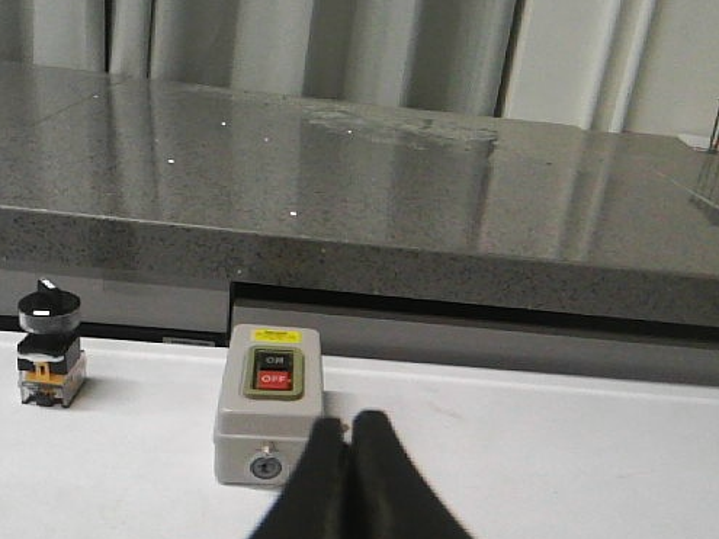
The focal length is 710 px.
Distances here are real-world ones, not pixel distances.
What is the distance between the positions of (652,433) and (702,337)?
10.8cm

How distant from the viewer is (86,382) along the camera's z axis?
1.540ft

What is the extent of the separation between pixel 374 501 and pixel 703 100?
1.220 metres

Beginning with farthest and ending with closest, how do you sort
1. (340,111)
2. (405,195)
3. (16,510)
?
(340,111), (405,195), (16,510)

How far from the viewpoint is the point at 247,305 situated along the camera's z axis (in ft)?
1.746

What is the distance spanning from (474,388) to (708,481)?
0.159 m

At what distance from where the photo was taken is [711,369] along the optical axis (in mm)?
574

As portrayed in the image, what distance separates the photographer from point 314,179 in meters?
0.653

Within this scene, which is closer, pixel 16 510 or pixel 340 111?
pixel 16 510

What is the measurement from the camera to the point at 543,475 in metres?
0.442

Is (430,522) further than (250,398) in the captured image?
No

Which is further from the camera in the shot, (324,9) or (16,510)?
(324,9)

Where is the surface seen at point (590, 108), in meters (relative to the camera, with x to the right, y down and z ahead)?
(0.357, -0.249, 1.122)

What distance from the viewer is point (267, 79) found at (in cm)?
110.8

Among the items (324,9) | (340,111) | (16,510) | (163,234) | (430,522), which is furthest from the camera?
(324,9)

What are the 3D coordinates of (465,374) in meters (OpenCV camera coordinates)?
(0.081, 0.080, 0.549)

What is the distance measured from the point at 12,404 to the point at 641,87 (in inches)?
39.96

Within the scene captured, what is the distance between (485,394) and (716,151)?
2.410ft

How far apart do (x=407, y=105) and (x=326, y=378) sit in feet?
2.323

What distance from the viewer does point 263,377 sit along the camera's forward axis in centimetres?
40.6

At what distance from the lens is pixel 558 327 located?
556 mm

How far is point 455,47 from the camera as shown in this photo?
1.121 m

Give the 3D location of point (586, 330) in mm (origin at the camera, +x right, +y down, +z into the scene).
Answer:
(174, 47, 557)
